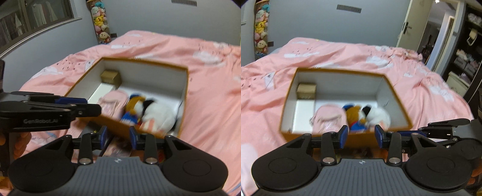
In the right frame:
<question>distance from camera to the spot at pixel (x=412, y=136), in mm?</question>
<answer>89 mm</answer>
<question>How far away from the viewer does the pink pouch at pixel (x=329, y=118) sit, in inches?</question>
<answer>10.5 in</answer>
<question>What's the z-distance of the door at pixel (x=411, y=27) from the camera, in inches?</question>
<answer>66.6 in</answer>
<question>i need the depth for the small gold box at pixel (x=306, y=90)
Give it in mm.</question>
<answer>313 mm</answer>
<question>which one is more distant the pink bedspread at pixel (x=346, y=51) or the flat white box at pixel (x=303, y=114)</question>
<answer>The pink bedspread</answer>
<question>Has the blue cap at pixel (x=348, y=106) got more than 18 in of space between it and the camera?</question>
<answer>No</answer>
